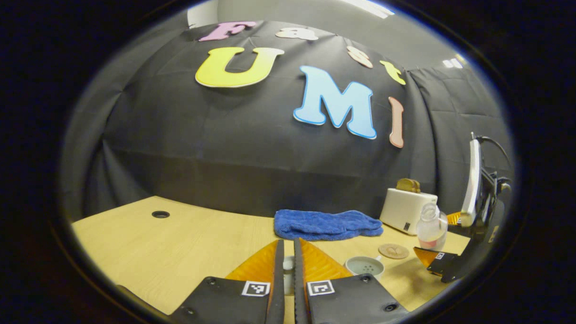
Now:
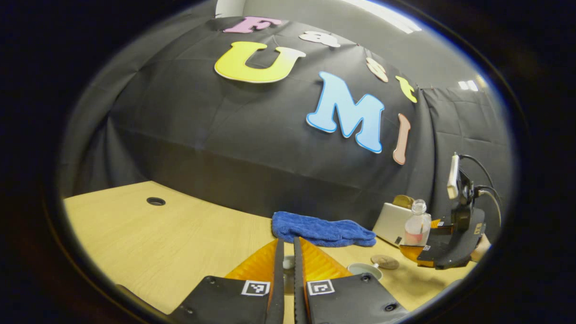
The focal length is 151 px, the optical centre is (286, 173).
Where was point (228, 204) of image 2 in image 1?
[230, 209]
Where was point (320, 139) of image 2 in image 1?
[311, 133]
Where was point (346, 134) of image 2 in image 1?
[337, 124]
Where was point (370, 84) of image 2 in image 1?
[355, 72]
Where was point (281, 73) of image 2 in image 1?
[261, 74]
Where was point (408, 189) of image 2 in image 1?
[411, 171]
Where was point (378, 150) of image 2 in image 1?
[373, 136]
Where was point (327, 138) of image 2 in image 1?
[318, 131]
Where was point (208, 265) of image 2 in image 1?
[211, 268]
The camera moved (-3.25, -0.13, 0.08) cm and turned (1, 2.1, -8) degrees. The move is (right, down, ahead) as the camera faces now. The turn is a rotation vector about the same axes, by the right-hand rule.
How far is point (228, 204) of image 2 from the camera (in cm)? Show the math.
In image 1: (230, 209)
Lens distortion: too large to triangulate
Depth ≈ 49.2 cm
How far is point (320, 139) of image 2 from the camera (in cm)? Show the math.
In image 1: (311, 133)
Lens distortion: too large to triangulate
Depth ≈ 53.3 cm
